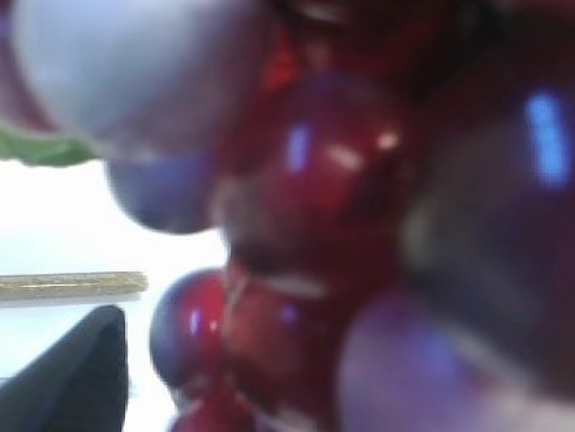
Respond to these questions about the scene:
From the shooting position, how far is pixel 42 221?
43.0 cm

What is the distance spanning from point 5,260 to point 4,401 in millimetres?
344

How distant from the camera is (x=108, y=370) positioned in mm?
105

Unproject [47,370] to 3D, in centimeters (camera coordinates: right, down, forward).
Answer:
(-3.4, 2.2, 9.2)

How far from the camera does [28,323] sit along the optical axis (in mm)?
375

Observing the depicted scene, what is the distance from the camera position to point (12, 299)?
0.38 metres

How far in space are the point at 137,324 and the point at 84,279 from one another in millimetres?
43

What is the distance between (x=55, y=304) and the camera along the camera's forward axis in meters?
0.39

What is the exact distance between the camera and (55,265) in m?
0.41

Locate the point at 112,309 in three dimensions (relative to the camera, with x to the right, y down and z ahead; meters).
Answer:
(-0.031, 0.016, 0.114)

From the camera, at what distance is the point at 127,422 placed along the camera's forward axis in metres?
0.35

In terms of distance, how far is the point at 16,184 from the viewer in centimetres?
44.5

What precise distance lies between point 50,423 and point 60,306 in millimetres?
327

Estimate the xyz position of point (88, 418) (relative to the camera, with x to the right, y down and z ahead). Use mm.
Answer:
(-30, 30, 97)

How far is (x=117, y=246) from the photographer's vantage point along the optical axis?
1.438ft
